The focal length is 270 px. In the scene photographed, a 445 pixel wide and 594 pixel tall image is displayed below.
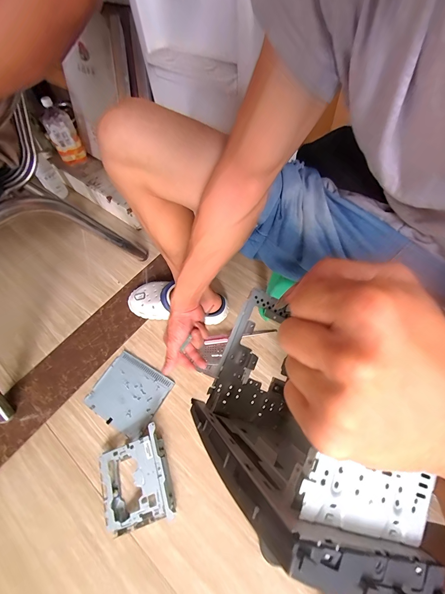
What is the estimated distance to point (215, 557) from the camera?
19.29 inches

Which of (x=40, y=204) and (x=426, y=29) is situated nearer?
(x=426, y=29)

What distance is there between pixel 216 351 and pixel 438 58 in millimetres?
609

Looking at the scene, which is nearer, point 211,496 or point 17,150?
point 17,150

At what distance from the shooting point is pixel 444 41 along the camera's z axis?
0.152 metres

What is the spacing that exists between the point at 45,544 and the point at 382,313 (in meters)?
0.738

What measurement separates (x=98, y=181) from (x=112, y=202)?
0.103 meters

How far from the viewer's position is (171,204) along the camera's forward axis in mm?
463

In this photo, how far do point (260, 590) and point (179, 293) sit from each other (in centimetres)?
53.8

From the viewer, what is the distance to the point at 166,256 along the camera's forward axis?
55.3 cm

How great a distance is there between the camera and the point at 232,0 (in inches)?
14.29

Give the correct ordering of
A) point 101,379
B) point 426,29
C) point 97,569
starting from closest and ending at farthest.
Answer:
1. point 426,29
2. point 97,569
3. point 101,379

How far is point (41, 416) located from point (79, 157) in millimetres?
839

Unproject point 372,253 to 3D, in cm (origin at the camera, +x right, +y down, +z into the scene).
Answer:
(19.8, -5.7, 35.1)

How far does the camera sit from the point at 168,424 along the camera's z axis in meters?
0.614

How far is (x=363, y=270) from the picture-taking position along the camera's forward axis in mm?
143

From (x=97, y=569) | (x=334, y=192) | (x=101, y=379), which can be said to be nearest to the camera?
(x=334, y=192)

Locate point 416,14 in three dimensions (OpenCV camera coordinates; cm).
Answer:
(11.3, -16.4, 15.4)

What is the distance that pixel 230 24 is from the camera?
0.382 m

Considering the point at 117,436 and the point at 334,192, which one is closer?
the point at 334,192

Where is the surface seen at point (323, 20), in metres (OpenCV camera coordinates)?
(0.072, -0.197, 0.189)

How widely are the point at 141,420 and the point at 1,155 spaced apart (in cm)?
58.4

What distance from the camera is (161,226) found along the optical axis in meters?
0.486
